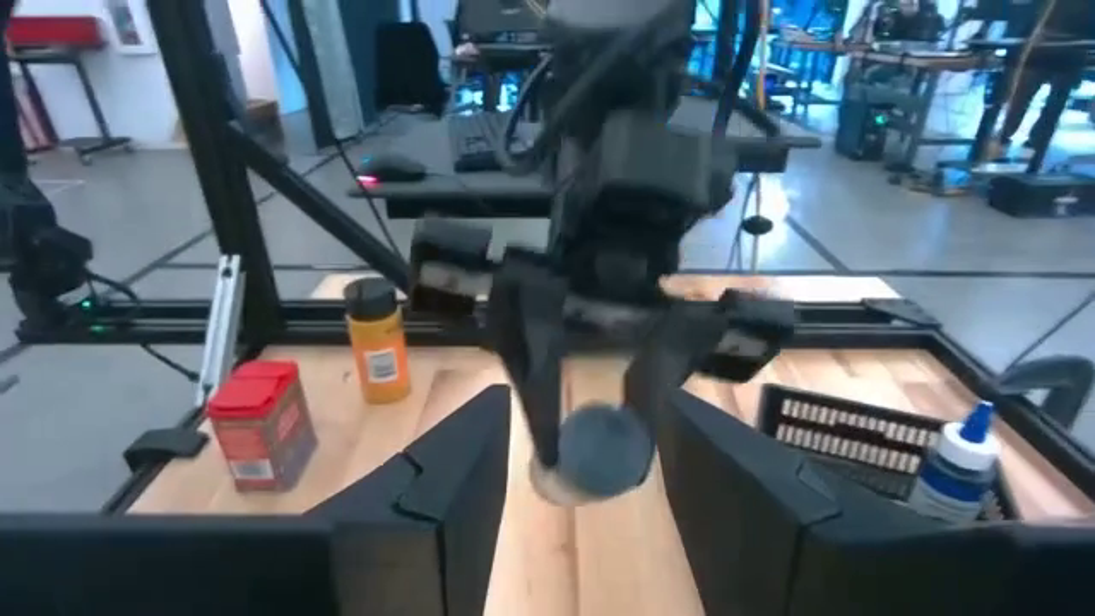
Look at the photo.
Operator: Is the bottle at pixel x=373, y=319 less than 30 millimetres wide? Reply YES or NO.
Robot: NO
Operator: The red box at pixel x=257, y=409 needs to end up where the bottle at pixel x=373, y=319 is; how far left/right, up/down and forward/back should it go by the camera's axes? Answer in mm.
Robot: Right: 55 millimetres, up: 63 millimetres, forward: 91 millimetres
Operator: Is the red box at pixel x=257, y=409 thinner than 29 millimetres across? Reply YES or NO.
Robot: NO
